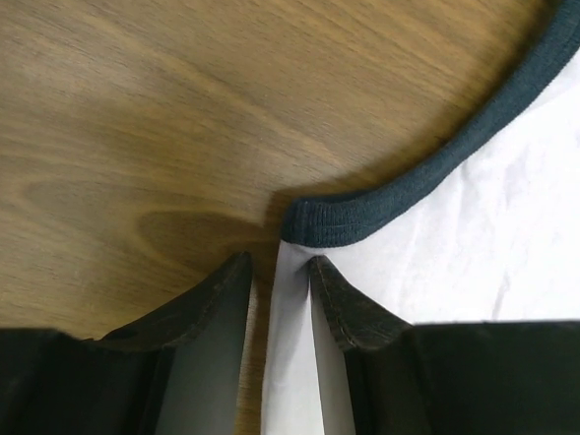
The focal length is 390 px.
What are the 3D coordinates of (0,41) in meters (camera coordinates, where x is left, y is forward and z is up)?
(0.086, 0.114, 0.052)

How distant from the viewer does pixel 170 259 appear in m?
0.144

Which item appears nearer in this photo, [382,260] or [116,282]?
[116,282]

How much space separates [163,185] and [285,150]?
4.6 cm

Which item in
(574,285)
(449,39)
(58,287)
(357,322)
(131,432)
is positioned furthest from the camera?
(574,285)

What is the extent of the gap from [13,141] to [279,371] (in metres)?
0.131

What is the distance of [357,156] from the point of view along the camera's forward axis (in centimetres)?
15.7

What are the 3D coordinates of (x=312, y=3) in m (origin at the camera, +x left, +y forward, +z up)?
(-0.008, 0.138, 0.077)

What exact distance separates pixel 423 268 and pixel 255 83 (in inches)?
4.35

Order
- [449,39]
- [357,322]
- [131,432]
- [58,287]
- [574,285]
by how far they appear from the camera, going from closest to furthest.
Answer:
[131,432] → [357,322] → [58,287] → [449,39] → [574,285]

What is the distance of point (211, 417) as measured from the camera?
0.079 meters

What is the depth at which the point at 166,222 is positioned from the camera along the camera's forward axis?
0.140 m

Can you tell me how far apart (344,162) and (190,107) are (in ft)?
0.205

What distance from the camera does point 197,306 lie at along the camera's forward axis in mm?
91

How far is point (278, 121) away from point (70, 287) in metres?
0.095

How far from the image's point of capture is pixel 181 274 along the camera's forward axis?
146 millimetres

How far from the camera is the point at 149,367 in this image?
4.6 centimetres

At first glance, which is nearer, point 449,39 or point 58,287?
point 58,287

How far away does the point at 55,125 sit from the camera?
0.123 m

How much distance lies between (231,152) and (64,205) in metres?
0.059

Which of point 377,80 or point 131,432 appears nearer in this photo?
point 131,432

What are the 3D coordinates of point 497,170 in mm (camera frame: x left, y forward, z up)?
(-97, 177, 22)

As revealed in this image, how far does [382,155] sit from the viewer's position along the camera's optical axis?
0.526ft
